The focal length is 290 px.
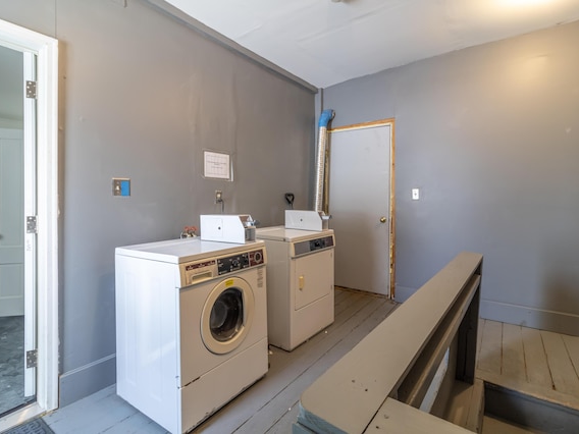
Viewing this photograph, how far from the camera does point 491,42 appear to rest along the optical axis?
277 centimetres

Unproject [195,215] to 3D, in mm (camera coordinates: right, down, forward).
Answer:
(-800, -12, 2456)

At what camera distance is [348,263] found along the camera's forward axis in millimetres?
3768

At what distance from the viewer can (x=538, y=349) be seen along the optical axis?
90.0 inches

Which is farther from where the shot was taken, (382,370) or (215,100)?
(215,100)

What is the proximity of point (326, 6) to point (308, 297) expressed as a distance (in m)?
2.31

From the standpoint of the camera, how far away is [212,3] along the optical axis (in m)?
2.17

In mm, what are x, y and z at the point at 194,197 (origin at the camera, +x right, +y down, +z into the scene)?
(-806, -167, 2446)

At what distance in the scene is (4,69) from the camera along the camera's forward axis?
2.69 meters

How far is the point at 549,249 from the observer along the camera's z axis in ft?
8.51

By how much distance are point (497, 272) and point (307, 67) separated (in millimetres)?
2897

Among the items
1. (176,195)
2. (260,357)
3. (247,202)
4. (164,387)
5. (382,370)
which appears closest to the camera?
(382,370)

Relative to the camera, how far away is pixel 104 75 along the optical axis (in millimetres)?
1882

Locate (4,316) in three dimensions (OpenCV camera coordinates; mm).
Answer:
(-3071, 1071, 3100)

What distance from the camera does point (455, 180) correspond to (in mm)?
3009

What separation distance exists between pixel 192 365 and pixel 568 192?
10.5 ft

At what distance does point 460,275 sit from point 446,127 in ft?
7.06

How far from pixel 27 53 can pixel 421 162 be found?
3.34 metres

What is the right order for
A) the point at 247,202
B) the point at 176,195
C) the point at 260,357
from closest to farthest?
the point at 260,357 → the point at 176,195 → the point at 247,202

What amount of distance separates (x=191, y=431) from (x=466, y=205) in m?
2.99

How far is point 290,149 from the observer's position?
11.7ft

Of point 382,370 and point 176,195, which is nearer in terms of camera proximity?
point 382,370

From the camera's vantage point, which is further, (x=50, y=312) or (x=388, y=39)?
(x=388, y=39)
